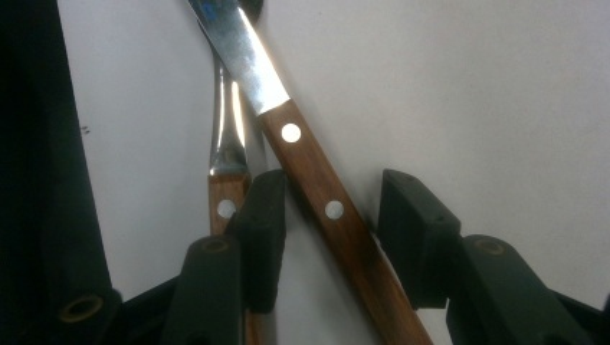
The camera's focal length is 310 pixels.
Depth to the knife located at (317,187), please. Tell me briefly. Depth: 0.098 m.
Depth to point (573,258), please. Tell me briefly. Depth: 0.109 m.
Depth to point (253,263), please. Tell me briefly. Depth: 0.069 m.
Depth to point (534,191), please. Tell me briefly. Depth: 0.108 m.
